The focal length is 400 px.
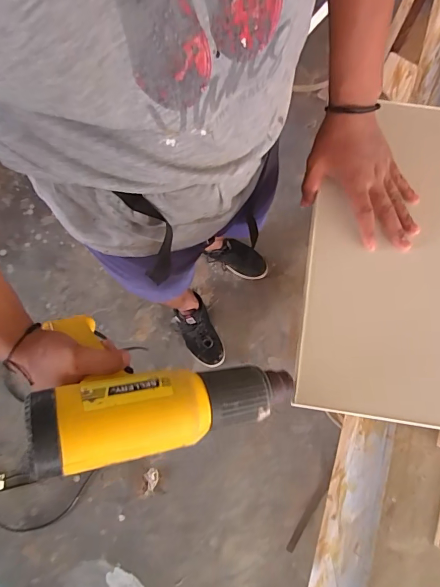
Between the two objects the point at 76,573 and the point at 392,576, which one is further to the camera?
the point at 76,573

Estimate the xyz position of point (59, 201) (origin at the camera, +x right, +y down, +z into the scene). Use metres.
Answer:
(-0.175, -0.097, 0.440)

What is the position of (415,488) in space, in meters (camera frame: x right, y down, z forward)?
(0.208, 0.210, 0.413)

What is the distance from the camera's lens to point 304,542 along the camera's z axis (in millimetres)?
1075

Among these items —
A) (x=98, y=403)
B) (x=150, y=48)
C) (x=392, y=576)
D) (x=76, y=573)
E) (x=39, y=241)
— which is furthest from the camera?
(x=39, y=241)

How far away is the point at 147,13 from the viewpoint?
8.76 inches

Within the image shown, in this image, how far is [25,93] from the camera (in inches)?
9.35

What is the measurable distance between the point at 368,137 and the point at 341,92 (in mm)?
54

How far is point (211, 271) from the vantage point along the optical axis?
1341 millimetres

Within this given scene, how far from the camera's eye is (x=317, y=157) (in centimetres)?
46.1

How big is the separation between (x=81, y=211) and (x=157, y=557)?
105.4 centimetres

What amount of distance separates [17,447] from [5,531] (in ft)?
0.750

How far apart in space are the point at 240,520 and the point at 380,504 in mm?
855

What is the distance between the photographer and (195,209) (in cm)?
44.2

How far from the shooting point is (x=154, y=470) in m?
1.142

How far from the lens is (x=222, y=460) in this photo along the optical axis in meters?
1.185

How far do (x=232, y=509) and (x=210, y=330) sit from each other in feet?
1.761

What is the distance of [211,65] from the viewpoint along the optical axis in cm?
28.0

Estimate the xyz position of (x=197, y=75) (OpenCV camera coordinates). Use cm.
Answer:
(-1.5, -14.7, 28.3)

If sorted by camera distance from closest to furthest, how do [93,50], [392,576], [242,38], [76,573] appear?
[93,50]
[242,38]
[392,576]
[76,573]

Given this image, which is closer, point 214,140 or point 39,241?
point 214,140

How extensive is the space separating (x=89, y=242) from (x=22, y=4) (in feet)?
1.126

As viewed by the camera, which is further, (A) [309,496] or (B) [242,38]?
(A) [309,496]
